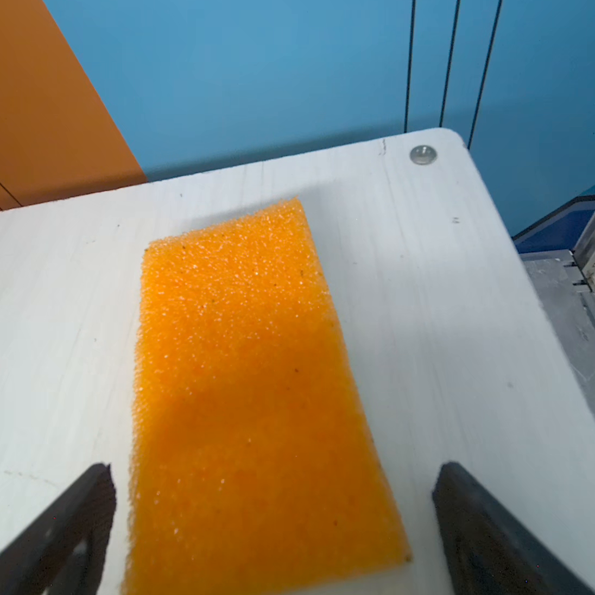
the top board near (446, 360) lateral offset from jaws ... Right: 5.6 cm
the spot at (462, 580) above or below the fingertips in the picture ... Below
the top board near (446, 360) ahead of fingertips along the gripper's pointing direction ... 3.3 cm
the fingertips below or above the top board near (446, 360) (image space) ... Below
